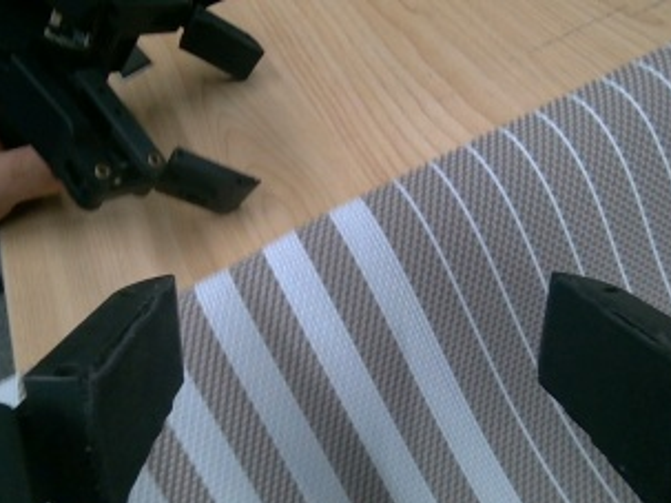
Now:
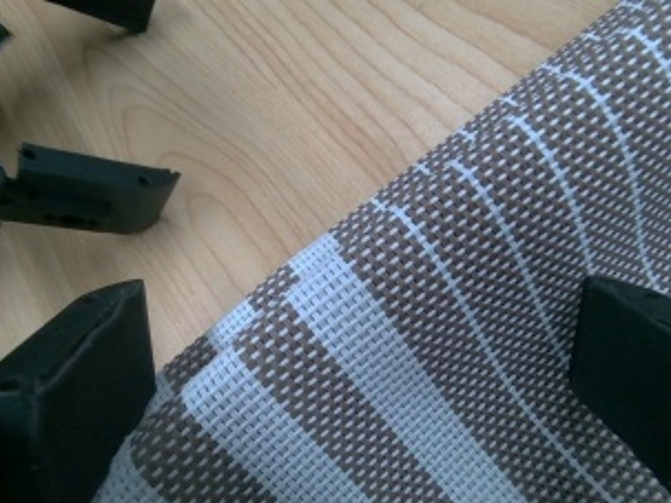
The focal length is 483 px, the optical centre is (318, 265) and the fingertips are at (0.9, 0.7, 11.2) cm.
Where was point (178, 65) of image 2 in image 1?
[268, 107]
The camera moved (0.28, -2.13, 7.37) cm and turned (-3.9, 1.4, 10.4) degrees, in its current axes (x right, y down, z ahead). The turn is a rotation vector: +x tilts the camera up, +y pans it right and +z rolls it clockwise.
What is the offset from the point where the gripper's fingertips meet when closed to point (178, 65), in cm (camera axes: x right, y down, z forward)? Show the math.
Same point in image 1: (268, 107)
Lens distortion: small
With the camera's turn undone = (268, 107) rotated by (3.9, -1.4, -10.4) degrees = (223, 82)
Disparity in x = 223 − 178 = 45 px
Pixels from centre = 223 − 318 = -95 px
Depth = (focal length × move right − pixels from centre × move ahead) / disparity = (483 × 0.28 − (-95) × 7.37) / 45 = (135.24 − (-700.15)) / 45 = 835.39 / 45 = 18.6 cm
Right of the camera = (x − centre x) × depth / focal length = (178 − 318) × 18.6 / 483 = -5.4 cm
Down from the camera = (y − centre y) × depth / focal length = (65 − 265) × 18.6 / 483 = -7.7 cm
From the fingertips = (right, down, depth) − fingertips = (-5.4, -7.7, 18.6) − (0.9, 0.7, 11.2) = (-6.3, -8.4, 7.4) cm
Between the fingers? no
